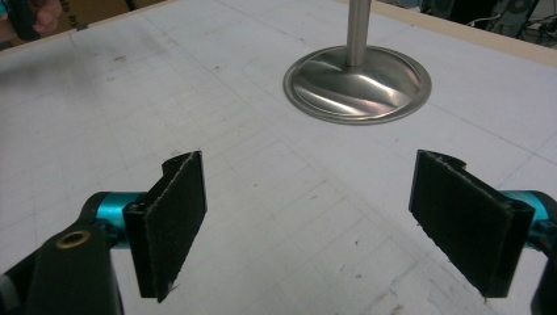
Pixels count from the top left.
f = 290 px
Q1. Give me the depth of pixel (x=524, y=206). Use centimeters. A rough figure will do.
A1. roughly 6 centimeters

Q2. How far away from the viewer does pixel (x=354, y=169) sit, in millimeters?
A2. roughly 212 millimeters

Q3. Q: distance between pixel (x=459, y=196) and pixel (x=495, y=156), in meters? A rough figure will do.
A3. roughly 0.17 meters

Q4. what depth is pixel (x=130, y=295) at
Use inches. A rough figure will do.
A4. roughly 6 inches

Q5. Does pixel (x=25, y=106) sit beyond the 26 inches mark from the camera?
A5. no

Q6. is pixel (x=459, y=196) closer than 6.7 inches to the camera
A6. yes

